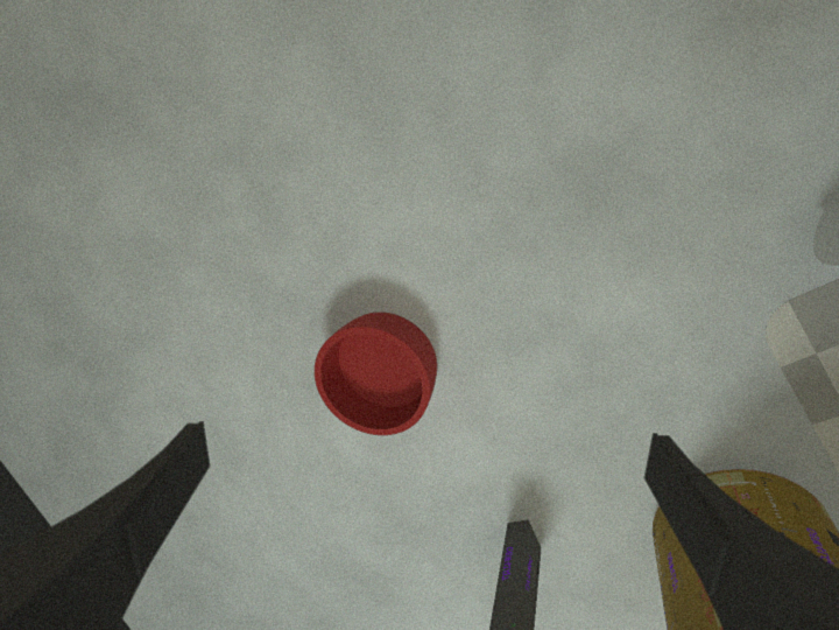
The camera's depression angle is 63°.
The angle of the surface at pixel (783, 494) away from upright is 0°.
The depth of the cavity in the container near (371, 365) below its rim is 1.8cm.
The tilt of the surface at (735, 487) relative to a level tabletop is 90°.
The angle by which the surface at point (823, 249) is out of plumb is 0°.
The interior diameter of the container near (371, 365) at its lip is 4.9cm.
